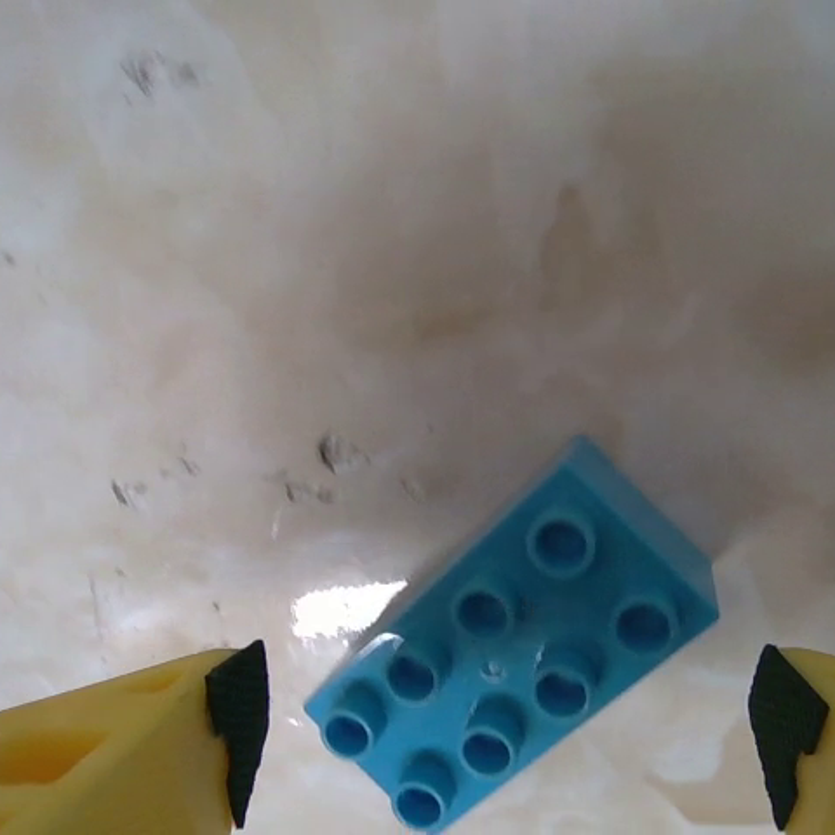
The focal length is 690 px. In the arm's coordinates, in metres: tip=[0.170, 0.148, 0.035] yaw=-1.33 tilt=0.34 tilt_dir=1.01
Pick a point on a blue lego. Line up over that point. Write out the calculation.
Blue lego: pixel (521, 635)
Going straight down, the gripper lands at: (521, 649)
Error right in the image ≈ 0.000 m
Error up in the image ≈ 0.002 m
Image right, in the arm's axes = (cos(yaw), sin(yaw)) = (cos(-1.33), sin(-1.33)) = (0.238, -0.971)
Image up, in the arm's axes = (-sin(yaw), cos(yaw)) = (0.971, 0.238)
Move = error right × image right + error up × image up = 0.000 × (0.238, -0.971) + 0.002 × (0.971, 0.238) = (0.002, 0.000) m
Goal = tip + move = (0.170, 0.148) + (0.002, 0.000) = (0.172, 0.148) m
Distance to move = √(0.002² + 0.000²) = 0.002 m
Lined up to begin with (within 0.02 m)? 0.002 < 0.02, so yes
